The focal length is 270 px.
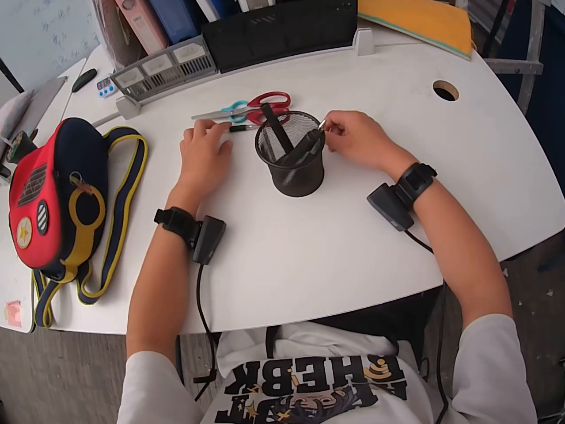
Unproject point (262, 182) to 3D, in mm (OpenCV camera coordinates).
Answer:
(-32, -46, 420)

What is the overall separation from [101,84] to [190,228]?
52.7 cm

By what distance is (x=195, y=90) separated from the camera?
52.2 centimetres

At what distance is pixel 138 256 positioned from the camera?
416 mm

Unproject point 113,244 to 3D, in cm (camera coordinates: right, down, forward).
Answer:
(-30.0, 6.0, 41.5)

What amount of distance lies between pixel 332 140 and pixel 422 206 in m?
0.16

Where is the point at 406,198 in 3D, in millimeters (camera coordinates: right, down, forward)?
(166, -18, 338)

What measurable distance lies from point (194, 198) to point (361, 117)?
10.22 inches

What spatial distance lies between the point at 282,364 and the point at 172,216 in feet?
0.85

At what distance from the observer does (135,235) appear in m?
0.42

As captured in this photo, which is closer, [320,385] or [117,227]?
[320,385]

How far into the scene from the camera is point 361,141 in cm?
35.5

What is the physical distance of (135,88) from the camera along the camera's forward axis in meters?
0.50

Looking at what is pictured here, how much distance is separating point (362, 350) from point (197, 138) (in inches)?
15.96

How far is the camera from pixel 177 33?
16.47 inches

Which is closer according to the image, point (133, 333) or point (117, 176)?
point (133, 333)

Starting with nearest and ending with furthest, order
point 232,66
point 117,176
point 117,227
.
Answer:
1. point 117,227
2. point 117,176
3. point 232,66

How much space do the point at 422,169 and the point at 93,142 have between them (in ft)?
1.94

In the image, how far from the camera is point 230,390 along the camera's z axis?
293mm

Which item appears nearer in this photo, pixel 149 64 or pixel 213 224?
pixel 213 224

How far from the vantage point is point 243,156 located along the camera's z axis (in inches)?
17.35

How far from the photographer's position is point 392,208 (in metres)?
0.35

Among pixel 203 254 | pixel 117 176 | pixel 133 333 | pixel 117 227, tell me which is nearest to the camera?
pixel 133 333
